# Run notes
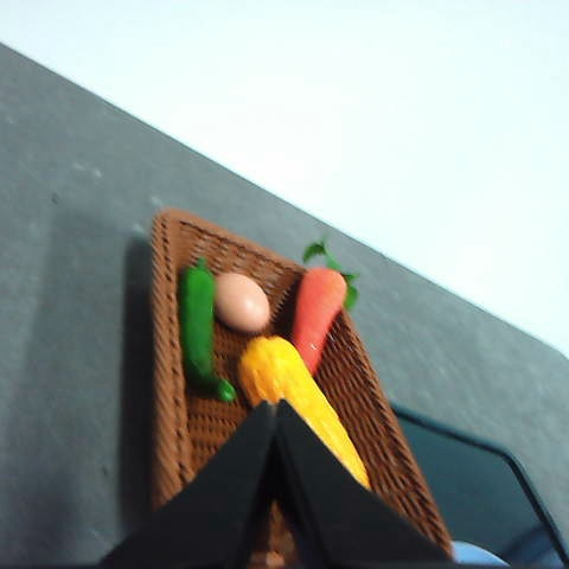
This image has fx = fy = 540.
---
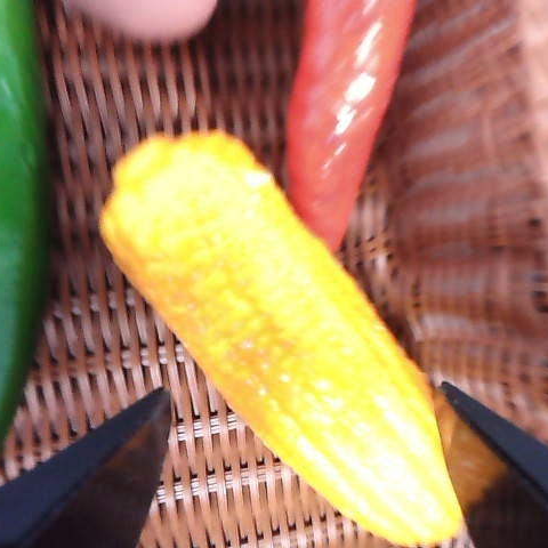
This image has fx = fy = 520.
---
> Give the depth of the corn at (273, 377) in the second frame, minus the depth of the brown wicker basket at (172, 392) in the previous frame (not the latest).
-157 millimeters
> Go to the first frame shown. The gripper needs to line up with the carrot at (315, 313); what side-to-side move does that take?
34 millimeters to the right
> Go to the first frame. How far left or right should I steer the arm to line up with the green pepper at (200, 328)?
53 millimeters to the left
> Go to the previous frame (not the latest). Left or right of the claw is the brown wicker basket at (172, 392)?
Left
